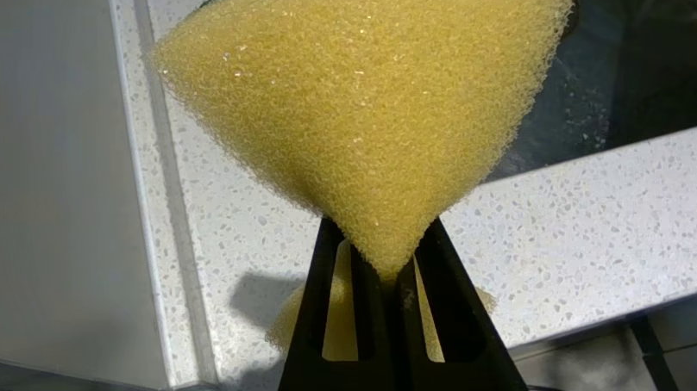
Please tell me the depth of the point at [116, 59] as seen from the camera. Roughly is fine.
About 13 in.
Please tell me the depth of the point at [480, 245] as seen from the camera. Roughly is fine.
About 13 in.
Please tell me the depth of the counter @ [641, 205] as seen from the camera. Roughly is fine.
About 14 in.
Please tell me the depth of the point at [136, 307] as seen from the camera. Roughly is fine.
About 10 in.
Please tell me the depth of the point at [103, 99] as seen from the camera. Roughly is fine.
About 11 in.
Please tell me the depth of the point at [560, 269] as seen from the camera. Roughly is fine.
About 13 in.
